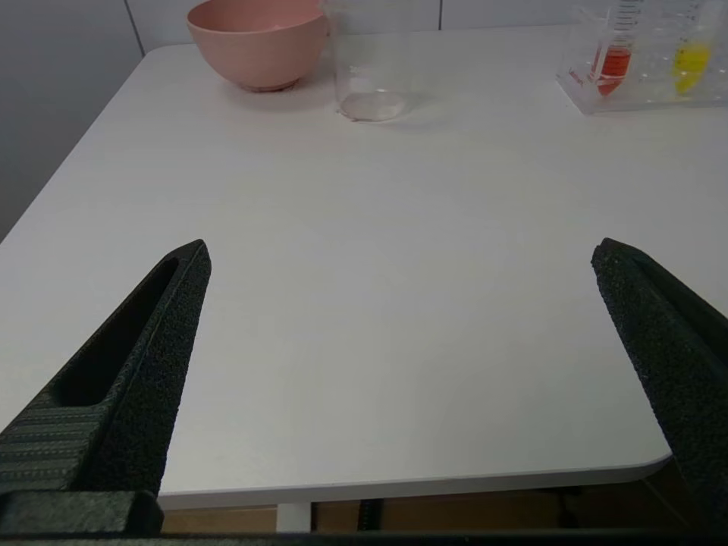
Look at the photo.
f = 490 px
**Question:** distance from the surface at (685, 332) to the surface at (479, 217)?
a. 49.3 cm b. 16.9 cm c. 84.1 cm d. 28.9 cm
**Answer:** d. 28.9 cm

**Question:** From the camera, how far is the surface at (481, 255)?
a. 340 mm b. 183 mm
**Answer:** a. 340 mm

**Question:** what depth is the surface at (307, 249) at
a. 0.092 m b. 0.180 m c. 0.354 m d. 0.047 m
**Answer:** c. 0.354 m

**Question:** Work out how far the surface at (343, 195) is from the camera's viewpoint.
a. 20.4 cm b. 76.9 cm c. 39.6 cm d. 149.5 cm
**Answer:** c. 39.6 cm

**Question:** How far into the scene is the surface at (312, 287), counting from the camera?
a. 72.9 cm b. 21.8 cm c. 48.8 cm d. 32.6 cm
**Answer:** d. 32.6 cm

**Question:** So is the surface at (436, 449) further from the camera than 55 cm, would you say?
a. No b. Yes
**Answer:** a. No

